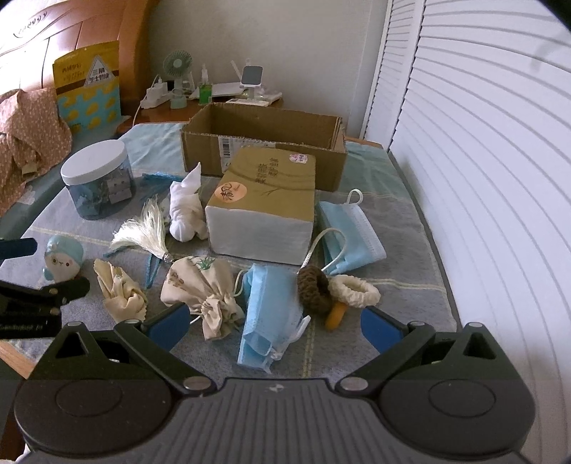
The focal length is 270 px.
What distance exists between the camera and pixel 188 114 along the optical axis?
2.357 ft

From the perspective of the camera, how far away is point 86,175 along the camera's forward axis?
24.5 cm

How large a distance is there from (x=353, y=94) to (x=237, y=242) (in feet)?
3.046

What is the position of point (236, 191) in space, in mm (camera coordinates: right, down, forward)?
(-39, -51, 241)

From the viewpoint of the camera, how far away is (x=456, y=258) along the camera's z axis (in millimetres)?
265

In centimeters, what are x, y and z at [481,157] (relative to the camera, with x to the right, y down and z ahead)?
(22.8, -10.0, 22.2)

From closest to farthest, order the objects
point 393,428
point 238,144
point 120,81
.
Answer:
point 393,428, point 238,144, point 120,81

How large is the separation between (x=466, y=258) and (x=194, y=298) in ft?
0.921

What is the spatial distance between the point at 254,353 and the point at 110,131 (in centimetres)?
86.4

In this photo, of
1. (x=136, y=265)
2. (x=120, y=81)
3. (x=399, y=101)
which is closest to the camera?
(x=136, y=265)

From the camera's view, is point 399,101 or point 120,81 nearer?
point 399,101

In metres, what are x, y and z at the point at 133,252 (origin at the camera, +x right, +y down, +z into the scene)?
(-0.156, 0.006, 0.258)

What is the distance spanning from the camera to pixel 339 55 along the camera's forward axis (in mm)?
783

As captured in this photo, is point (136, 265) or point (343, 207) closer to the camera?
point (136, 265)

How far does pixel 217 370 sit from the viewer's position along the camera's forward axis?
18.1 cm

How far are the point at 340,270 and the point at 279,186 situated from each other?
3.84 inches

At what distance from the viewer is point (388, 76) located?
2.114 ft

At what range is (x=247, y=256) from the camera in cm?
26.1

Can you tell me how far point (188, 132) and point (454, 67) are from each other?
0.392 metres

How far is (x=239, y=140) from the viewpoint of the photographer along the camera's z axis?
0.318 meters

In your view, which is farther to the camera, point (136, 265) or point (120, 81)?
point (120, 81)

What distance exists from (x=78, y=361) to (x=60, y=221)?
1.148 feet

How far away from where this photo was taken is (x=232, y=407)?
0.158ft
